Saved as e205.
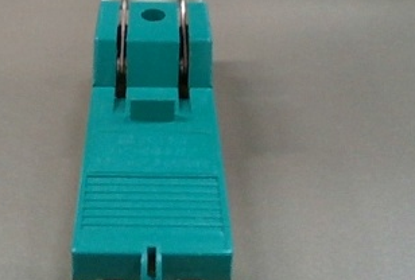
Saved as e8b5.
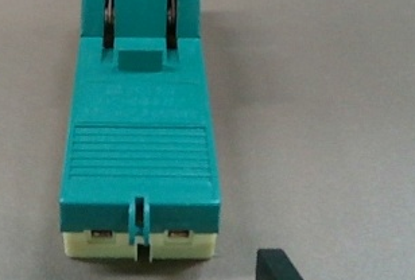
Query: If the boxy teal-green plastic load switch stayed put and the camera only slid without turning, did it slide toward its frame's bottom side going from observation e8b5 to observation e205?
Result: No.
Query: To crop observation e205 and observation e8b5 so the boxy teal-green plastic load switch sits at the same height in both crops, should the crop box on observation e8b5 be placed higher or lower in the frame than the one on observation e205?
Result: Higher.
